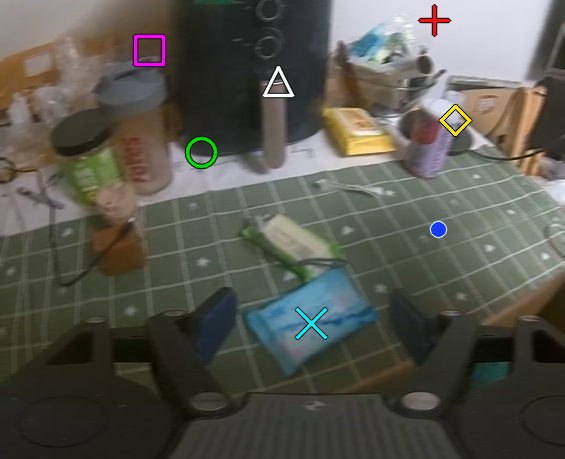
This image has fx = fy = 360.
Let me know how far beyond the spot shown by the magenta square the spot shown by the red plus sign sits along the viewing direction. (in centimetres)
15.1

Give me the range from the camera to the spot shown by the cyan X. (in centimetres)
37.0

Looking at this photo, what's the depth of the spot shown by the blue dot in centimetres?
48.5

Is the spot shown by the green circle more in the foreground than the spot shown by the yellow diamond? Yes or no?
No.

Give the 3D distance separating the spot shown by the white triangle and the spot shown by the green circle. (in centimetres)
19.2

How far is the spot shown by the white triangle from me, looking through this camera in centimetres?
44.8

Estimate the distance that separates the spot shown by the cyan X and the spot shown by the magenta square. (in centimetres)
66.2

